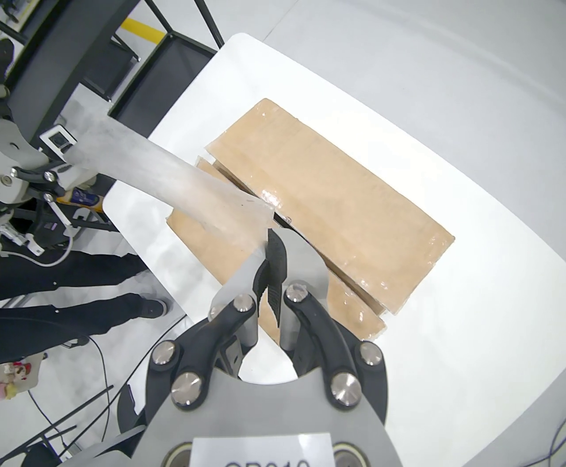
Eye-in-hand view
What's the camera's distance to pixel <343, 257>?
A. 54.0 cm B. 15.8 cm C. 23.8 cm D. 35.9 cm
C.
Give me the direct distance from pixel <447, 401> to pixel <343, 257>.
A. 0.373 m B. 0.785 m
A.
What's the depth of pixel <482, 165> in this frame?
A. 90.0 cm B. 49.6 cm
A.
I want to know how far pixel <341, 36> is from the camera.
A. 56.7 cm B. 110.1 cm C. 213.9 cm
B.
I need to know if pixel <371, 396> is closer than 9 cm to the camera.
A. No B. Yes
B.
